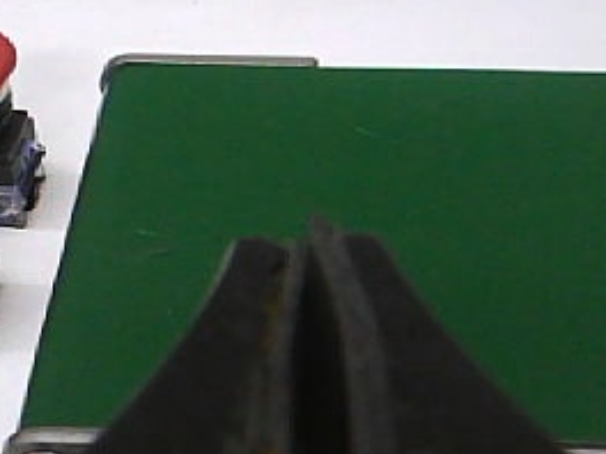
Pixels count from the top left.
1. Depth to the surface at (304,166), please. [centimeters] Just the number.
37.7
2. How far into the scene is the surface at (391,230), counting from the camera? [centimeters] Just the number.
36.0
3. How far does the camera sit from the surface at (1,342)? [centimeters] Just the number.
41.3
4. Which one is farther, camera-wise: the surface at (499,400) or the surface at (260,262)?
surface at (260,262)
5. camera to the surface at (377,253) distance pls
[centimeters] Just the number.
11.4
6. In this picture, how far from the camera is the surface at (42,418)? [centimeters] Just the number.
31.4
